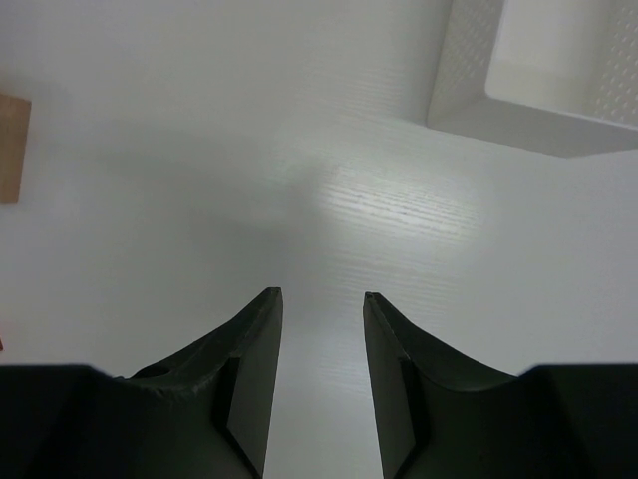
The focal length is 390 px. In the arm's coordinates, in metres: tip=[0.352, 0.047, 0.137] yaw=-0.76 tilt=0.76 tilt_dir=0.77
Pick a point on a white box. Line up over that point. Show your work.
White box: pixel (536, 75)
Going straight down, the gripper lands at: (314, 254)
Gap right in the image ≈ 0.169 m
Gap up in the image ≈ 0.133 m
Image right, in the arm's axes = (cos(yaw), sin(yaw)) = (cos(-0.76), sin(-0.76)) = (0.725, -0.689)
Image up, in the arm's axes = (-sin(yaw), cos(yaw)) = (0.689, 0.725)
Move = gap right × image right + gap up × image up = 0.169 × (0.725, -0.689) + 0.133 × (0.689, 0.725) = (0.214, -0.020) m
Goal = tip + move = (0.352, 0.047) + (0.214, -0.020) = (0.566, 0.027) m
Distance to move = √(0.214² + (-0.020)²) = 0.215 m
Already lined up (within 0.02 m)? 0.215 ≥ 0.02, so no
